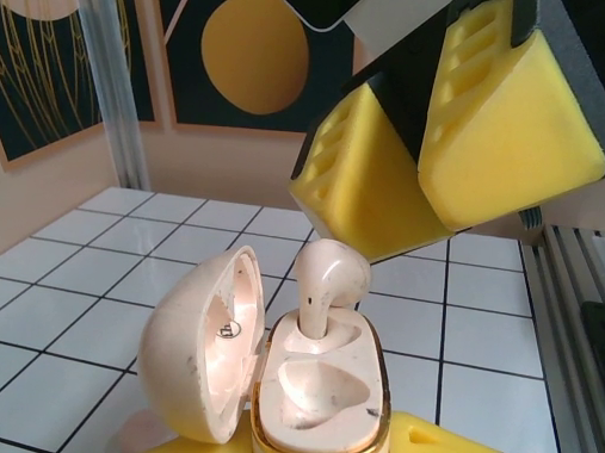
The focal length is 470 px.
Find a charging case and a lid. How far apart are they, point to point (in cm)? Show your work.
Charging case: pixel (318, 396), depth ≈ 8.0 cm
Lid: pixel (199, 342), depth ≈ 7.0 cm
Difference in the image plane ≈ 2.1 cm
Depth difference = 8.0 − 7.0 = 1.0 cm
Total distance = √(difference in the image plane² + depth difference²) = √(2.1² + 1.0²) = 2.3 cm
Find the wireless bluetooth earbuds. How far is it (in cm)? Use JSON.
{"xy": [328, 284], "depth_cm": 9.1}
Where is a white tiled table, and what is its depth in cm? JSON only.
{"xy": [38, 323], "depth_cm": 52.5}
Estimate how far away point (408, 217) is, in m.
0.138
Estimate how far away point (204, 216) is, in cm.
75.2
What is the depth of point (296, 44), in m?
0.705
